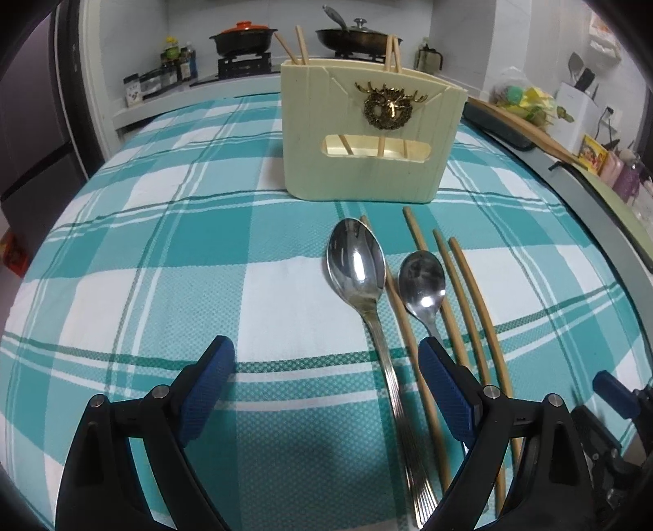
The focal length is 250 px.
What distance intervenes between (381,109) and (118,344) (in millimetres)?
253

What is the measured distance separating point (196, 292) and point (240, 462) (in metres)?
0.112

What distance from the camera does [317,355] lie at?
0.134 metres

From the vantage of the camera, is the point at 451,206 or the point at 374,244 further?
the point at 451,206

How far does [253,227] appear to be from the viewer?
20.0 cm

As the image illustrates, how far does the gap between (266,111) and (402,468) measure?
22.11 inches

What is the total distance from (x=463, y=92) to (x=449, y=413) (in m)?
0.222

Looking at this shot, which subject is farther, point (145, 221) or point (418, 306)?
point (145, 221)

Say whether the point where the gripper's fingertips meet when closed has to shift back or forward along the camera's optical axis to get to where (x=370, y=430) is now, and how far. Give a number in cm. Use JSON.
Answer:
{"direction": "back", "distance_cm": 2.3}

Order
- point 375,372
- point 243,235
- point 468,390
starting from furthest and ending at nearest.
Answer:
1. point 243,235
2. point 375,372
3. point 468,390

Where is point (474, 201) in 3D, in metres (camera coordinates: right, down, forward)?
(0.174, -0.080, 0.248)

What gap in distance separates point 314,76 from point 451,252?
175mm

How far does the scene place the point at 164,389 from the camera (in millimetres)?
68

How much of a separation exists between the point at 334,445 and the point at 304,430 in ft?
0.055

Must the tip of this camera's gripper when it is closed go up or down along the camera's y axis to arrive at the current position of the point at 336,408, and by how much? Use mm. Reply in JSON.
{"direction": "down", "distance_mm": 35}

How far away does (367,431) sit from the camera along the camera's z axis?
0.352ft

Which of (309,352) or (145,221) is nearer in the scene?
(309,352)

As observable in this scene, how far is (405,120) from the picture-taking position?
0.164 meters

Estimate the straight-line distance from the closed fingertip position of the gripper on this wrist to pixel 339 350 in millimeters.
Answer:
14

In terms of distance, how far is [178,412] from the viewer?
0.062m

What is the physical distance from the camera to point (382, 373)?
128 mm

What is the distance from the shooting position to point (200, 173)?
26.0 centimetres

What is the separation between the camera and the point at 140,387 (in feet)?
0.360

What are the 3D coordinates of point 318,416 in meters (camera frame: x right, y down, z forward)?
(-0.003, 0.074, 0.112)

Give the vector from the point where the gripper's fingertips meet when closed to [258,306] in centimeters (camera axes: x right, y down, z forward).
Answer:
(-4.1, -1.2, 2.2)

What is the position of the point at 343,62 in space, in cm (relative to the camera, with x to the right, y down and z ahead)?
(2.1, -23.4, 21.1)

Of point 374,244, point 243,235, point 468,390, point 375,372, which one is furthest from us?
point 243,235
